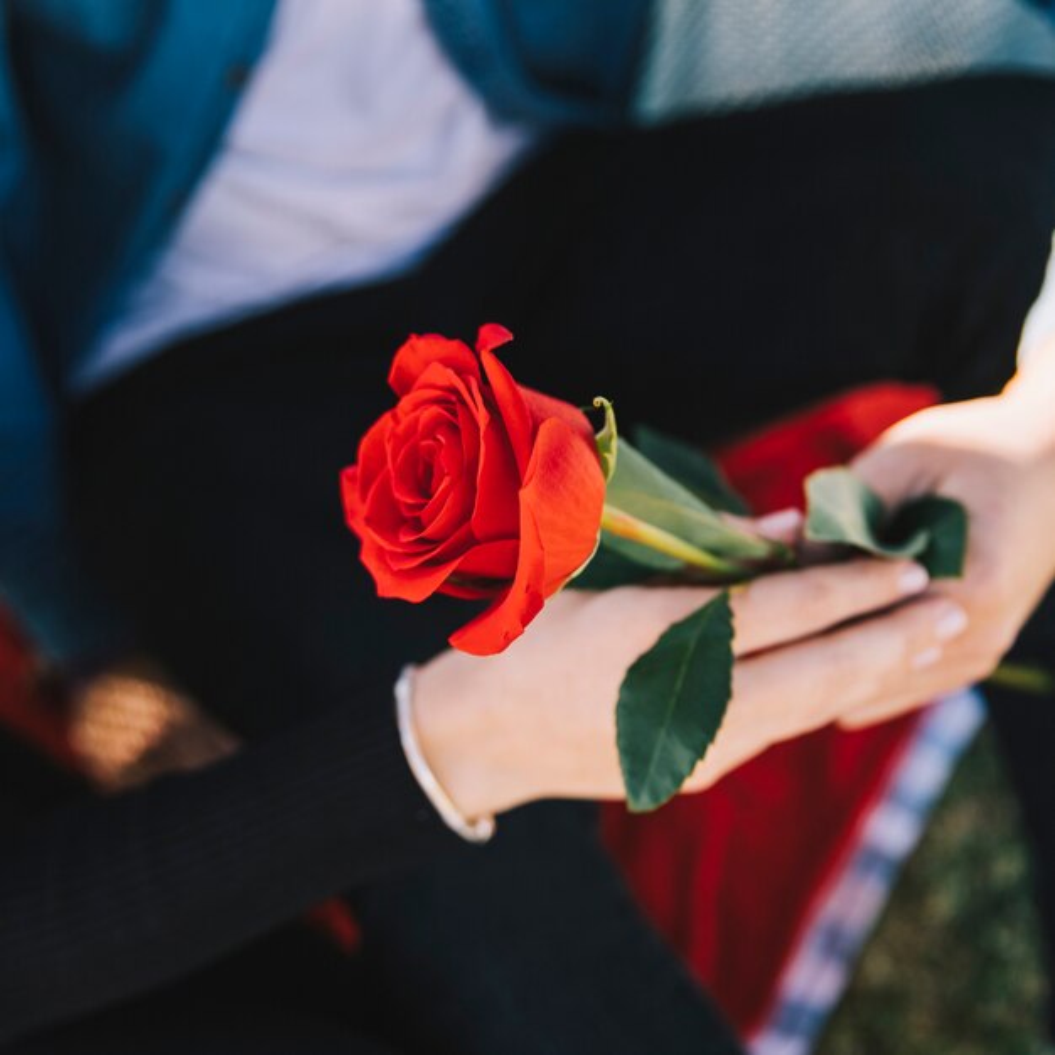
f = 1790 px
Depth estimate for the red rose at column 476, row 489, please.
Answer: Roughly 443mm.
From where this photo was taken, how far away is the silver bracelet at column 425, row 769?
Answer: Roughly 605mm.
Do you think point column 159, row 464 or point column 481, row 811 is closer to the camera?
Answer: Point column 481, row 811.
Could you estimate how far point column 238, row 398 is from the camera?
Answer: Roughly 781mm.
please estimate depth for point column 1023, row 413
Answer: Roughly 640mm.
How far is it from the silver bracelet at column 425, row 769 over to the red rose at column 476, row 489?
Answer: Roughly 188mm.
